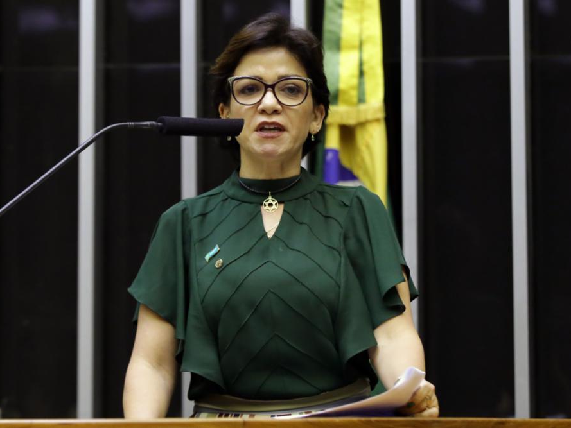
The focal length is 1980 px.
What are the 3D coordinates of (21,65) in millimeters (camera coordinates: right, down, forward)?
(-1371, -771, 10281)

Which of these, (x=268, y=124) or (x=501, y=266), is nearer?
(x=268, y=124)

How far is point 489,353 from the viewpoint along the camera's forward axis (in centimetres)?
970

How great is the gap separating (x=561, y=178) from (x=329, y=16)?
1.40 m

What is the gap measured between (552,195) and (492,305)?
0.61 metres

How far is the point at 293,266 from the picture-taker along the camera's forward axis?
427 centimetres

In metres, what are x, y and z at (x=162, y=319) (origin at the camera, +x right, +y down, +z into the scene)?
(-0.27, 0.23, 4.39)

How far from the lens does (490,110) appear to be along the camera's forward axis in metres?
9.79

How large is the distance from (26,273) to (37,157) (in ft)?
1.96

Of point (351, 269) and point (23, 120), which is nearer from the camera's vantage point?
point (351, 269)

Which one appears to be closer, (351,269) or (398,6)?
(351,269)

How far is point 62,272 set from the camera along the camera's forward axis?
10173 mm

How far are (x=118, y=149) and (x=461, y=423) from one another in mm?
7392

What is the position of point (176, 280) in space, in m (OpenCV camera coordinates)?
(-0.24, 0.15, 4.42)

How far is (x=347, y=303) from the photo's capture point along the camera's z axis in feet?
14.0

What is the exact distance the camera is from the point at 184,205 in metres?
4.61

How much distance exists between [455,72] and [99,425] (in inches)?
284

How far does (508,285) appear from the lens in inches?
381

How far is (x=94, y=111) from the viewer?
996cm

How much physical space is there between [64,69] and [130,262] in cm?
107

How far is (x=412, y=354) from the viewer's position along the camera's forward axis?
162 inches
